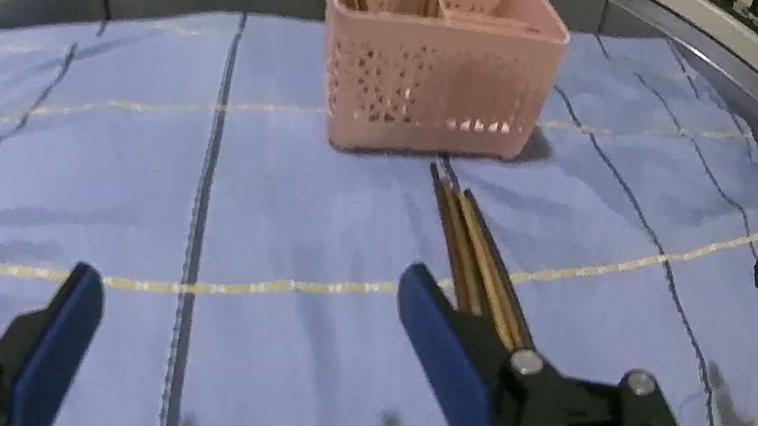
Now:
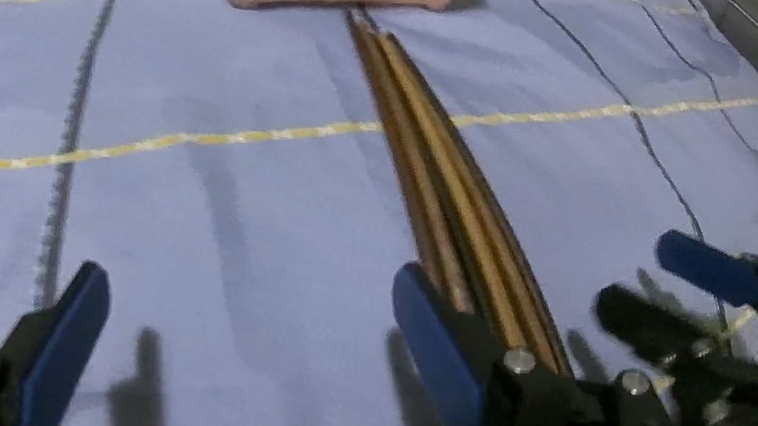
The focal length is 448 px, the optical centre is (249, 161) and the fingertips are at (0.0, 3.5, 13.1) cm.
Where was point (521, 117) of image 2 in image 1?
[568, 272]
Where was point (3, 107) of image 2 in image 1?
[123, 225]
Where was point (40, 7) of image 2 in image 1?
[152, 120]
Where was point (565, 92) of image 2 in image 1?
[609, 244]
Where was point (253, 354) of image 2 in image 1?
out of view
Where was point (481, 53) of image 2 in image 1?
[542, 207]
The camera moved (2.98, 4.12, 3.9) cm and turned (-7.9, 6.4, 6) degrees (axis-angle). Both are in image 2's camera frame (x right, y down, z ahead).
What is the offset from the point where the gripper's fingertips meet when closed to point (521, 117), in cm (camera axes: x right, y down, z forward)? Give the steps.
Match in image 1: (568, 272)
Lens distortion: too large to triangulate
Depth by eye ~ 20.9 cm
Right of the camera ~ 14.7 cm
Down from the camera ~ -2.4 cm
Offset = (right, down, depth) - fingertips = (14.7, -2.4, 20.9) - (0.0, 3.5, 13.1) = (14.7, -5.9, 7.8) cm
Is that point where the fingertips would close? no
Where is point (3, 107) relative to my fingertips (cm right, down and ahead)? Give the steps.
Match in image 1: (123, 225)
Lens distortion: too large to triangulate
Depth by eye ~ 21.1 cm
Right of the camera ~ -13.1 cm
Down from the camera ~ -2.9 cm
Offset = (right, down, depth) - fingertips = (-13.1, -2.9, 21.1) - (0.0, 3.5, 13.1) = (-13.1, -6.4, 8.0) cm
Is that point where the fingertips would close? no
